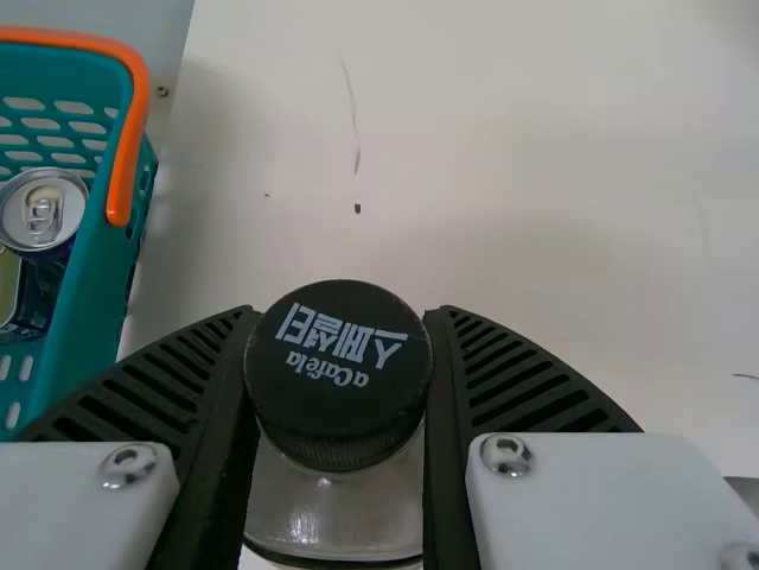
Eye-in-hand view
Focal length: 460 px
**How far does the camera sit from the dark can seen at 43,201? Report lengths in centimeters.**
About 26.8 centimeters.

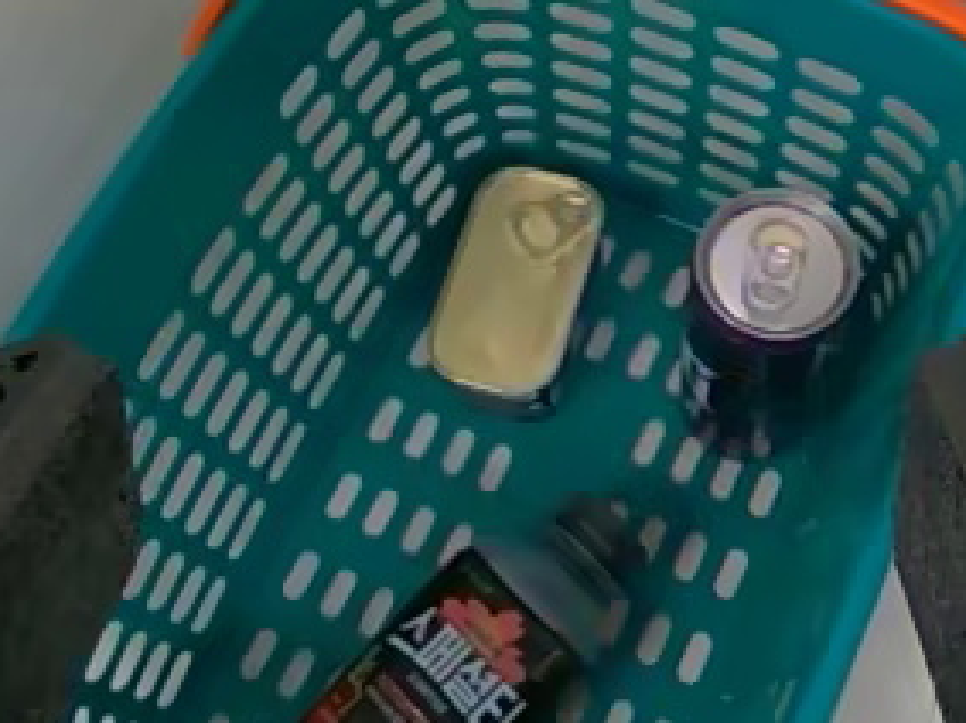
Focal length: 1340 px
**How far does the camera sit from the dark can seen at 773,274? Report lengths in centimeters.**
About 44.2 centimeters.

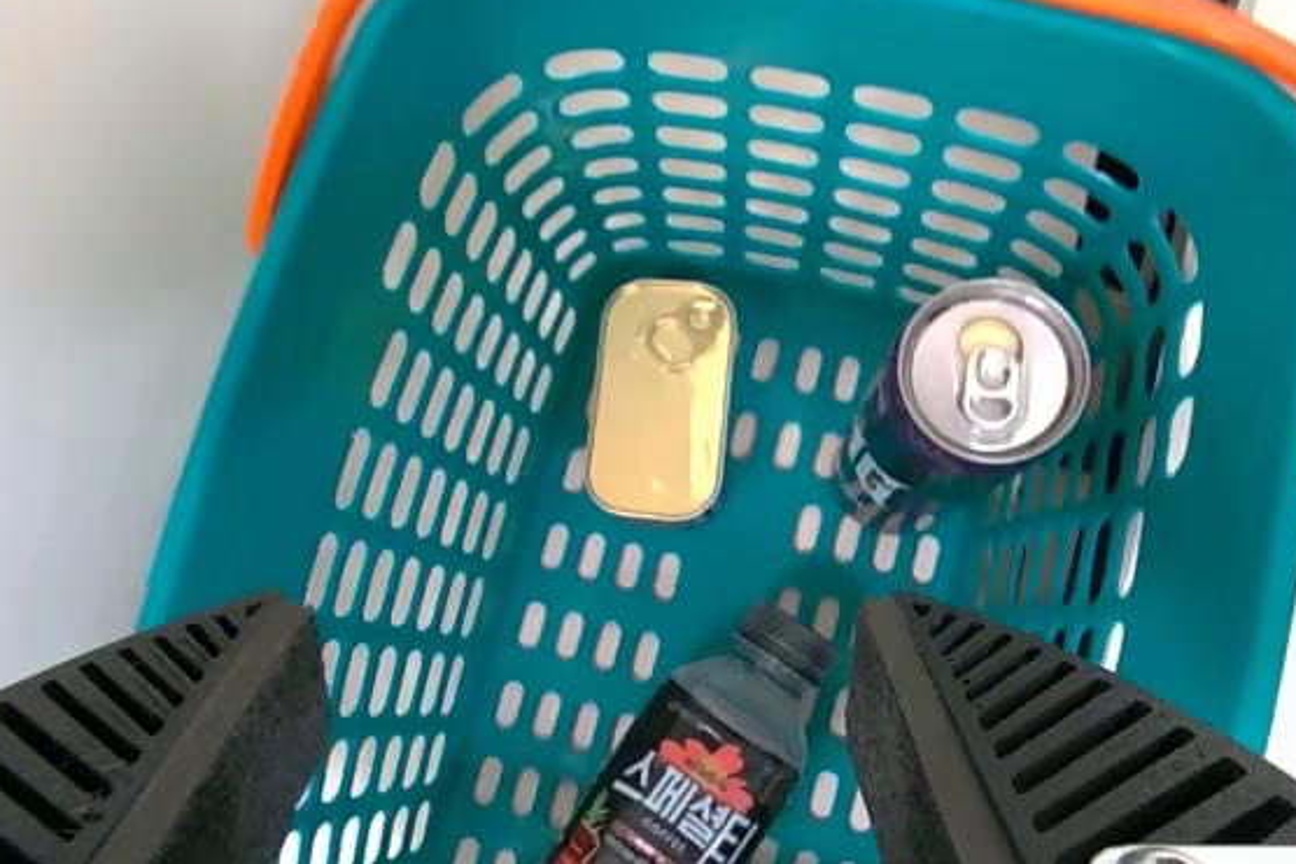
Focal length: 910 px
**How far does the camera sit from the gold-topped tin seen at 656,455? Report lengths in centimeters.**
About 37.0 centimeters.

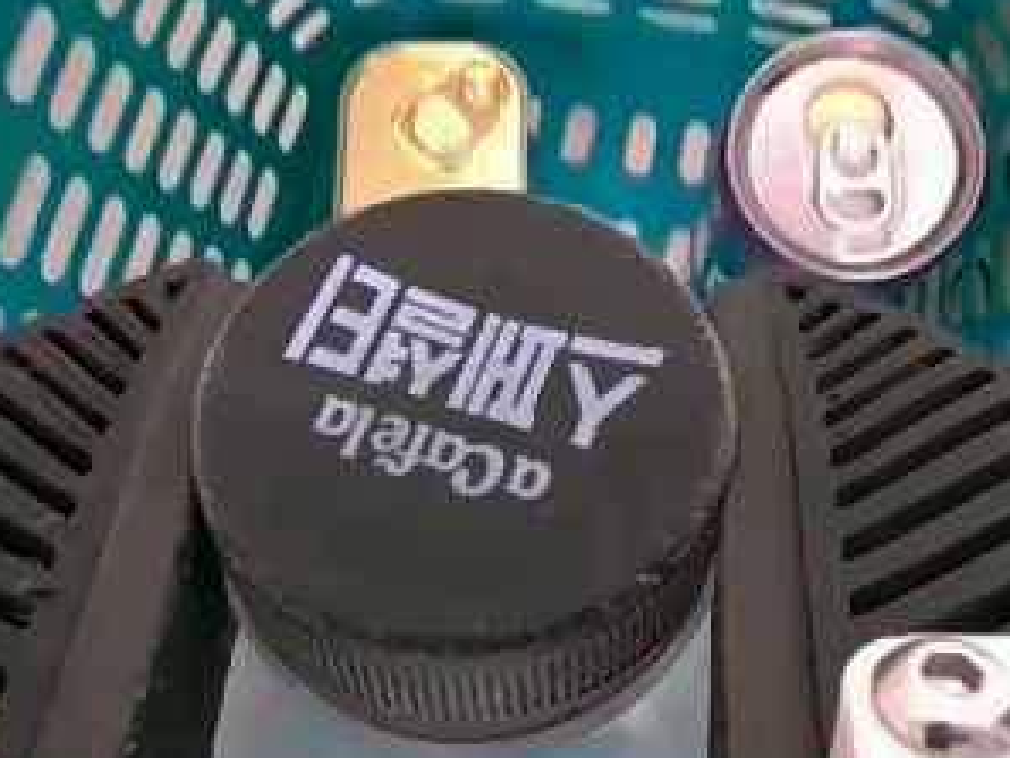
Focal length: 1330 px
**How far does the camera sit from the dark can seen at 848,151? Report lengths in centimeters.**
About 28.1 centimeters.

